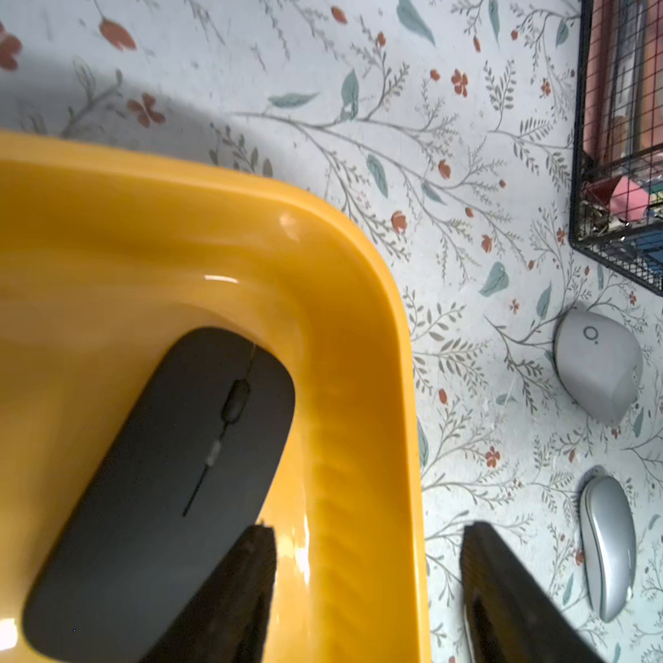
[request] How far must the arm move sideways so the gripper is aligned with the white mouse near (598, 348)? In millimetres, please. Tell me briefly.
[reply] For the white mouse near (598, 348): 179mm to the right.
[request] How far should I advance the hand so its fingertips are level with the white mouse near (598, 348)? In millimetres, please. Tell me briefly.
[reply] Still 185mm.
